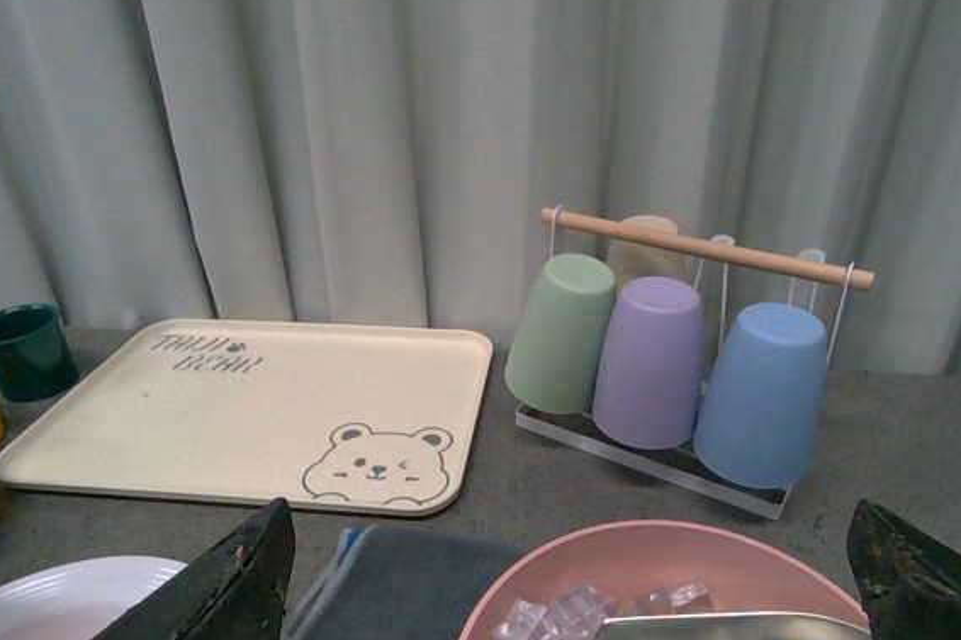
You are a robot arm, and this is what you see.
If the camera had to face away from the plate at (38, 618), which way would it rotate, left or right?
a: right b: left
a: right
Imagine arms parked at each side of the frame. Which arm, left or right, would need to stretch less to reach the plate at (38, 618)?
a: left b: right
a: left
